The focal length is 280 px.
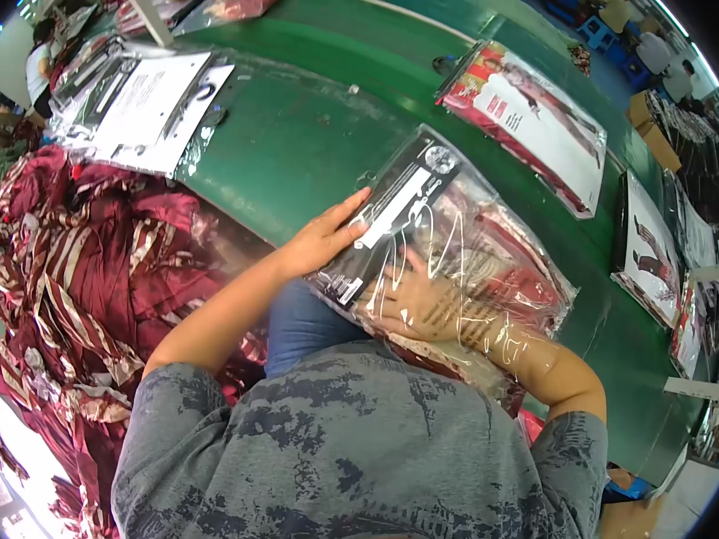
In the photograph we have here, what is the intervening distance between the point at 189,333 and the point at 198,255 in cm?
35.1

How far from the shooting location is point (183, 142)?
447 mm

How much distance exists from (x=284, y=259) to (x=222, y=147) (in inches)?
11.97

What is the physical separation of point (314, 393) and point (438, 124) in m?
0.502

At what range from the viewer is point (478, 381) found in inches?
13.53

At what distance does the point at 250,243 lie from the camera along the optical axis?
683 mm

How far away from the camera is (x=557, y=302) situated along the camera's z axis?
0.353 meters

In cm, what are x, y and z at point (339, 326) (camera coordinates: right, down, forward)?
(-3.7, 10.7, 51.2)

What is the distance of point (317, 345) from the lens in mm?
496

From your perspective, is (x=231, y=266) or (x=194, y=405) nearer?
(x=194, y=405)

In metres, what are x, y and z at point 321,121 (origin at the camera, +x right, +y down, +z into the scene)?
(-0.067, -0.275, 0.462)

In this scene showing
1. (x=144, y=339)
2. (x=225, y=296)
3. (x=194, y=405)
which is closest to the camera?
(x=194, y=405)

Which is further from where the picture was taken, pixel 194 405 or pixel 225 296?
pixel 225 296

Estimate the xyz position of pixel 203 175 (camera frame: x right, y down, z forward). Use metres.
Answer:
(-0.295, -0.181, 0.449)

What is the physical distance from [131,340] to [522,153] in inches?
33.73

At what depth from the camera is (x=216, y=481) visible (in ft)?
0.417

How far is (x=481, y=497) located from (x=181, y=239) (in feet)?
2.282

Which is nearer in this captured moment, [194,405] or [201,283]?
[194,405]

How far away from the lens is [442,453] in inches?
7.08

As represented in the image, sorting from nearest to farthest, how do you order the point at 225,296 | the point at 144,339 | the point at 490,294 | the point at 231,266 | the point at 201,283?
the point at 225,296 → the point at 490,294 → the point at 144,339 → the point at 201,283 → the point at 231,266

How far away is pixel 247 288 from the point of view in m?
0.320

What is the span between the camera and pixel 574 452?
0.572 feet

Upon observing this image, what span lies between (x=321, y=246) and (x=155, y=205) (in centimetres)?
47.5
